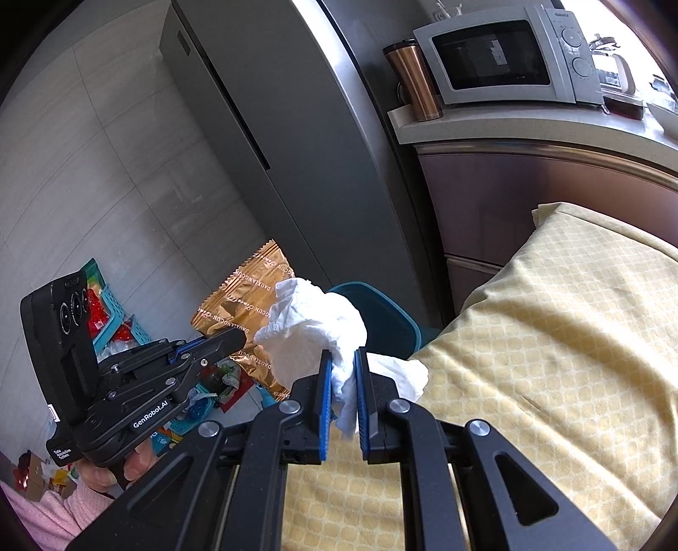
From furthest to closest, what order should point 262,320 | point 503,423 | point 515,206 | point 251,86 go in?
point 251,86
point 515,206
point 262,320
point 503,423

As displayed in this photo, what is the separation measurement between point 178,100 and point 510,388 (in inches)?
60.48

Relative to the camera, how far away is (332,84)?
411 mm

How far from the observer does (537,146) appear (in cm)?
30.5

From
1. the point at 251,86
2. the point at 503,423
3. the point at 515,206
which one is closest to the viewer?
the point at 503,423

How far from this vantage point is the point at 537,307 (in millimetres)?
158

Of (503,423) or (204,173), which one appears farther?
(204,173)

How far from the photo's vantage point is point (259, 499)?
43 millimetres

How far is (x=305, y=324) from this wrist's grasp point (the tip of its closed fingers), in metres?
0.03

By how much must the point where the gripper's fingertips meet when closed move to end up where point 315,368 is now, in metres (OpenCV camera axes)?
(-0.014, 0.001, -0.003)

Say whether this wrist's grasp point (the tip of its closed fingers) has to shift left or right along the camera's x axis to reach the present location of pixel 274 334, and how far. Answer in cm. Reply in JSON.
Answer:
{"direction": "left", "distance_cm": 3.6}

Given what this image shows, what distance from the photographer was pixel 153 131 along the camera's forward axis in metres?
0.82

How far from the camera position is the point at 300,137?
603 millimetres

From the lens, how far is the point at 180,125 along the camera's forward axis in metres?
0.89

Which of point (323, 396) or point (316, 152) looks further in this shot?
point (316, 152)

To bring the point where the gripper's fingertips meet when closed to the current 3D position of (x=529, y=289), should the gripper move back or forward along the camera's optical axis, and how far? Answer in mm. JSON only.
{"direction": "forward", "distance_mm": 44}

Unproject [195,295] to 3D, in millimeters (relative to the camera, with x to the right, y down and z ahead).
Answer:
(-761, 9, 1208)

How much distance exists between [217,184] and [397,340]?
1216 mm

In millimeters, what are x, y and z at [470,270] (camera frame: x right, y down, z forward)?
(362, -65, 663)

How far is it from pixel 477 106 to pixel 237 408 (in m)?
1.56

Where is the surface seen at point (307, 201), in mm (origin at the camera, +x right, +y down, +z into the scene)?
(-111, -306, 818)

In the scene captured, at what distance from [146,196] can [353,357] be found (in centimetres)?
132.6

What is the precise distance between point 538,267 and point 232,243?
1339 mm

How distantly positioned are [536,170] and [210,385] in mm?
1557

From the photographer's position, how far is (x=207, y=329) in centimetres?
16.8

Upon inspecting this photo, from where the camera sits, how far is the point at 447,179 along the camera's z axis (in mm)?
518

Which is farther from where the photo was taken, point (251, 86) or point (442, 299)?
point (442, 299)
